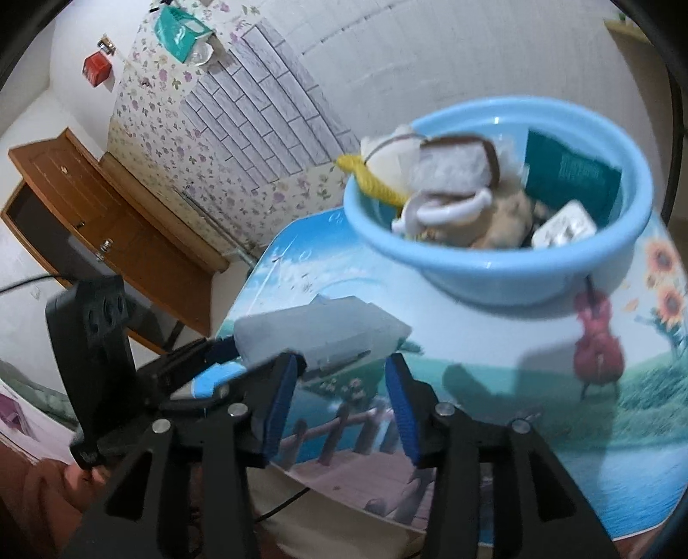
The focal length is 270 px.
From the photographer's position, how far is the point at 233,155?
1034 millimetres

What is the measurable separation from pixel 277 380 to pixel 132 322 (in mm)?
3219

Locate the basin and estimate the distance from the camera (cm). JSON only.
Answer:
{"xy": [494, 275], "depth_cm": 9.9}

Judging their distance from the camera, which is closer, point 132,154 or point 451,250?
point 451,250

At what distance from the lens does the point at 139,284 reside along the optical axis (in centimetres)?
120.9

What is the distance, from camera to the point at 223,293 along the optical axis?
1808mm

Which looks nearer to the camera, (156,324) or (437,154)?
(437,154)

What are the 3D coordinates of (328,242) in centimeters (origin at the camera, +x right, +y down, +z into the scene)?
(-2.2, -5.2, 36.7)

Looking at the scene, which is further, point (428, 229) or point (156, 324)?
point (156, 324)

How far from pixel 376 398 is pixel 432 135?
27.2 cm

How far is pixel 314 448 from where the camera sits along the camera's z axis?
0.181 meters

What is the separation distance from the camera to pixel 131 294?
2.350m

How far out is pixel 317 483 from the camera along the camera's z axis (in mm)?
158

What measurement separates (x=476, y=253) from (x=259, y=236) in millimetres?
1610

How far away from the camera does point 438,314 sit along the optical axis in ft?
0.672

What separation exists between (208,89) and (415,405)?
3.810 feet

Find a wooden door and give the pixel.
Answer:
[85,206]

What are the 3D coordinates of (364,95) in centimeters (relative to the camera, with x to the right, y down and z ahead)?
(6.3, -54.7, 64.3)

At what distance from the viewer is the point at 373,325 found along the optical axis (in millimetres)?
199
